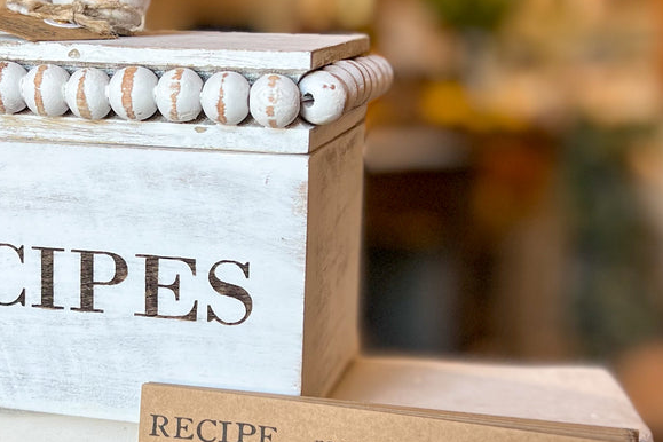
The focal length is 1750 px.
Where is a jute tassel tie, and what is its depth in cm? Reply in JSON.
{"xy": [75, 15], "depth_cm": 57.5}
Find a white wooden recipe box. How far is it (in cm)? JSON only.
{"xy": [79, 211], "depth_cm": 55.3}
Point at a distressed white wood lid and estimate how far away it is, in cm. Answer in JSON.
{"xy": [86, 86], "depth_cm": 53.3}
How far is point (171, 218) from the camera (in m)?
0.55
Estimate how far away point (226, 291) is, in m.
0.55
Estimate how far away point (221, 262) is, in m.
0.54
